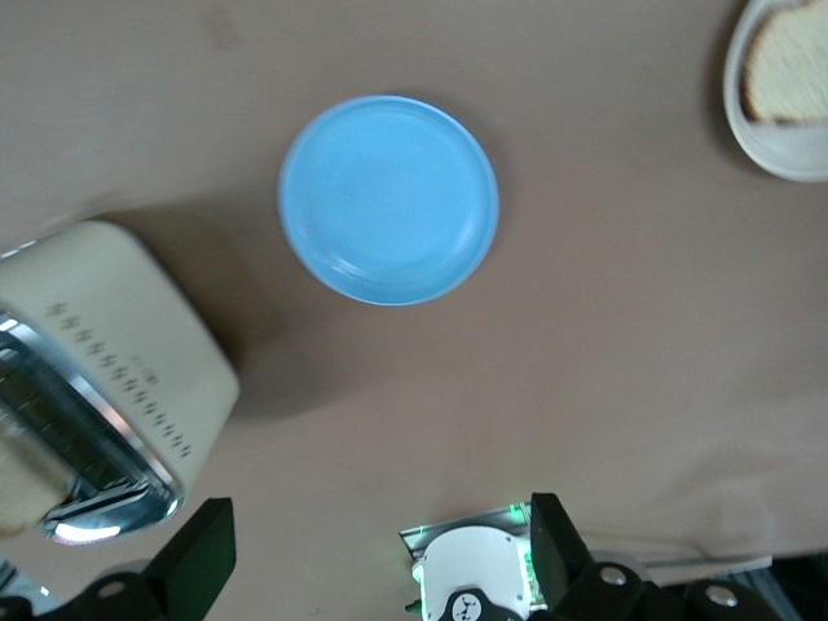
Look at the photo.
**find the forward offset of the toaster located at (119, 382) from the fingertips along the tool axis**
around 236 millimeters

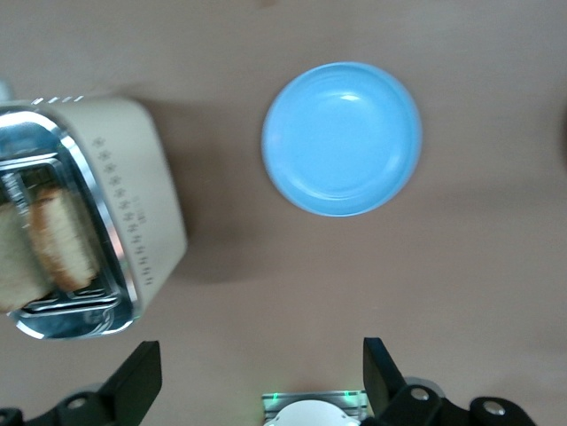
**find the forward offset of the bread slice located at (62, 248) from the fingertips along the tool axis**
around 142 millimeters

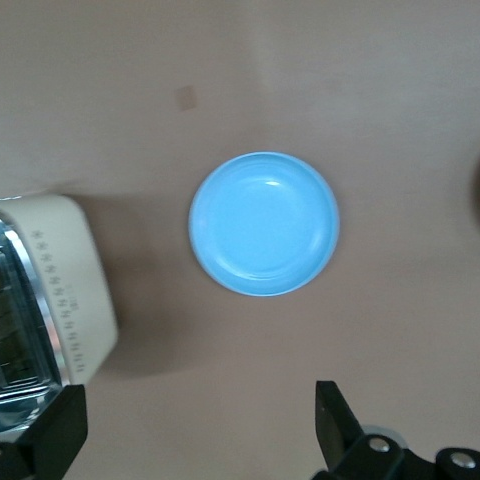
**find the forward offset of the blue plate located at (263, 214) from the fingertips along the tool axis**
around 384 millimeters

